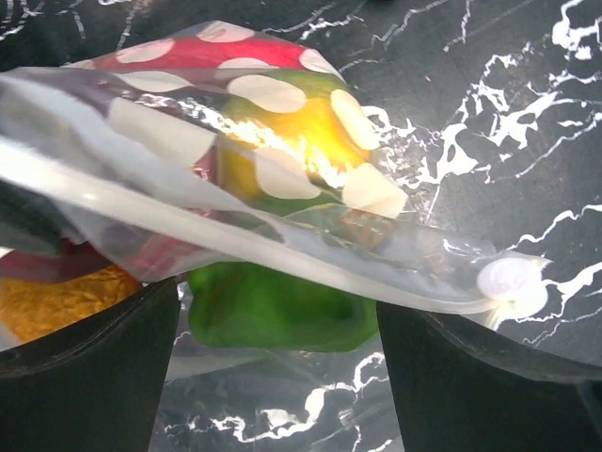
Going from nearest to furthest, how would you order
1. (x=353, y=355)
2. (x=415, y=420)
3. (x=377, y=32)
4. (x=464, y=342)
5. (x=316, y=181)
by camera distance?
(x=464, y=342), (x=415, y=420), (x=316, y=181), (x=377, y=32), (x=353, y=355)

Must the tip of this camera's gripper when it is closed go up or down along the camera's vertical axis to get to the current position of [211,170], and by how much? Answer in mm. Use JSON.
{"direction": "up", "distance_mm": 36}

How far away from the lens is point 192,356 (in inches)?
10.45

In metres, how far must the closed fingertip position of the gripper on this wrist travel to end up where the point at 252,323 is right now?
0.021

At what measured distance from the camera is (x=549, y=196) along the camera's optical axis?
233 millimetres

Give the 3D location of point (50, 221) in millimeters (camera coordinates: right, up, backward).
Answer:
(-62, 1, -97)

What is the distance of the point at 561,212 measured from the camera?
0.234 m

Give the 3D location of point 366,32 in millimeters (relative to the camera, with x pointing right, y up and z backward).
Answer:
(36, 106, -226)

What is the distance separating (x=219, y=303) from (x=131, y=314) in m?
0.062

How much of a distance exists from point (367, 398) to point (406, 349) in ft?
0.540

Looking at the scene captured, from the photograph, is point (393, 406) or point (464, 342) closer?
point (464, 342)

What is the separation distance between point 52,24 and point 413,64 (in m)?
0.214

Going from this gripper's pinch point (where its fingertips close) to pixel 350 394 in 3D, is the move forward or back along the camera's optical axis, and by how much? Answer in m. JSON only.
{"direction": "forward", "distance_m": 0.112}

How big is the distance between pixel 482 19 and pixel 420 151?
0.245 ft

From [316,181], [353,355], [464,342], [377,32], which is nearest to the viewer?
[464,342]

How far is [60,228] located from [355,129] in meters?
0.109

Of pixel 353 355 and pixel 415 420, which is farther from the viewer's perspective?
pixel 353 355

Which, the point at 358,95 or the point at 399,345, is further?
the point at 358,95

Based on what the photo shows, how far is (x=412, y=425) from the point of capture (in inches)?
4.32

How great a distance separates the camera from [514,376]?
2.48 inches

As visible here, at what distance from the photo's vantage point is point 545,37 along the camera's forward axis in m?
0.220

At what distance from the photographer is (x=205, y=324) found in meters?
0.165

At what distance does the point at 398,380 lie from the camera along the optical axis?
0.122 metres

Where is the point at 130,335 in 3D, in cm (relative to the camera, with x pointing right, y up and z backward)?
(-4.2, -2.7, -9.9)

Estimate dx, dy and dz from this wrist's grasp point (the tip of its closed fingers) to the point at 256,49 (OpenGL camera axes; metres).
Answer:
(-0.011, 0.100, -0.033)

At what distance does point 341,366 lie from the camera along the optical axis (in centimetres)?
25.8

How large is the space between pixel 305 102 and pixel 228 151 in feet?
0.151
